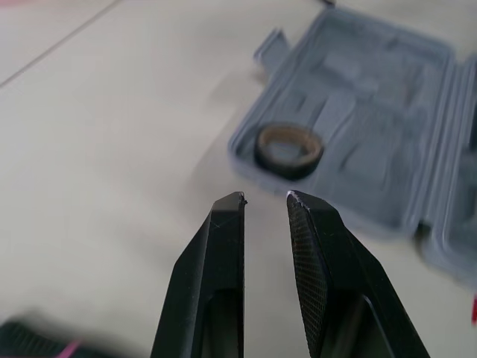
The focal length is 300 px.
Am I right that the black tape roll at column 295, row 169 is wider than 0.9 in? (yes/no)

Yes

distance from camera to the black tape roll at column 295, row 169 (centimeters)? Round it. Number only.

18

